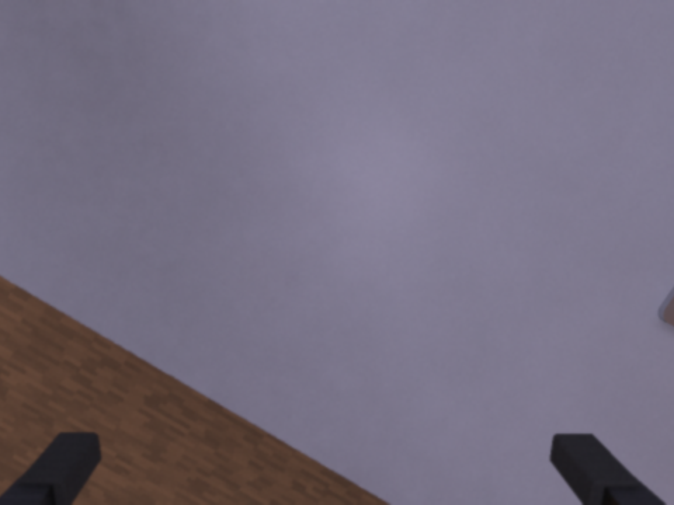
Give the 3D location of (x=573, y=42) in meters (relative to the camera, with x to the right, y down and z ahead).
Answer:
(0.103, -0.092, 0.204)

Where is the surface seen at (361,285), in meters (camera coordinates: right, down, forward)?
(0.012, 0.016, 0.220)

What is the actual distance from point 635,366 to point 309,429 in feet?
0.561

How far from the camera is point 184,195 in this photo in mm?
204

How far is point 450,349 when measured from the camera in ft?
0.756

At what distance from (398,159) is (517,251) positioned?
7.4cm

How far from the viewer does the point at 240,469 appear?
1155 millimetres

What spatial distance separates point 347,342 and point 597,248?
0.129 meters

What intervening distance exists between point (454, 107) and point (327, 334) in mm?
123

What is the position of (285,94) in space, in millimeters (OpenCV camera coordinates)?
(-23, -71, 198)

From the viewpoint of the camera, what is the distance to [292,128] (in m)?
0.201

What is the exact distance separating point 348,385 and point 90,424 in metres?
1.137

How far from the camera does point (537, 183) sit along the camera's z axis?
21.6cm

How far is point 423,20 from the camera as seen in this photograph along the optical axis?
19.7 centimetres

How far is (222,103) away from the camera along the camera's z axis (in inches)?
7.74

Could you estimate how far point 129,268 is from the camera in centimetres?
20.9

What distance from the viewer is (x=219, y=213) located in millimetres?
207
